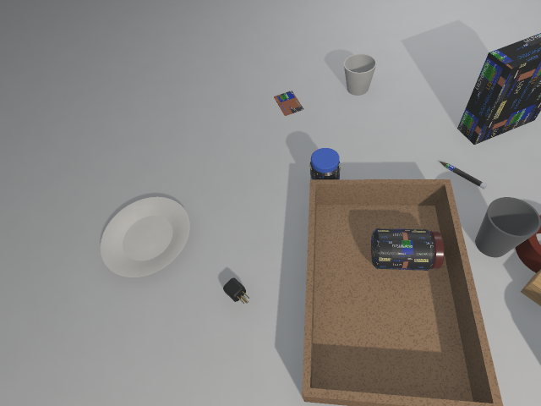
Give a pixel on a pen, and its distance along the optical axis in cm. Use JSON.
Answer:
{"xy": [464, 175], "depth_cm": 74.7}

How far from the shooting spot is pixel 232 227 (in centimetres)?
75.6

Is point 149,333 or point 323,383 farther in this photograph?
point 149,333

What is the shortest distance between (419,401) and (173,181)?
0.650 meters

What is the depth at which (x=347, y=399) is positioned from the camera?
0.489m

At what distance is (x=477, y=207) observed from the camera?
0.711 meters

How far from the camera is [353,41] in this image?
1072mm

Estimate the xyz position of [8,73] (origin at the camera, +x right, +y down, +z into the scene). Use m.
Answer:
(-0.890, -0.442, 1.218)

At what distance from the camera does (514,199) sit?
0.604 metres

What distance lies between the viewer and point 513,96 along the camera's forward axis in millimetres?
709

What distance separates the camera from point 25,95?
113.1 cm

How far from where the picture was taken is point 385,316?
0.613 metres

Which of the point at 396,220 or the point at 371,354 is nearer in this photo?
the point at 371,354

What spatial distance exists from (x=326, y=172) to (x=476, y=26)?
2.440 feet

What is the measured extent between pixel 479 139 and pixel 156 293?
29.81 inches

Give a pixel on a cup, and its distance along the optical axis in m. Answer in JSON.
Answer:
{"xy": [359, 79], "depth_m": 0.888}

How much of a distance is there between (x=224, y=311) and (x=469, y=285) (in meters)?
0.412

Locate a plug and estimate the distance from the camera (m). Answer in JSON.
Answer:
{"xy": [235, 290], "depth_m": 0.645}

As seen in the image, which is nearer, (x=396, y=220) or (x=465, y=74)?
(x=396, y=220)

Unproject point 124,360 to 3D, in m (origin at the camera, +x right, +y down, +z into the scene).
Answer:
(-0.257, 0.277, 0.629)
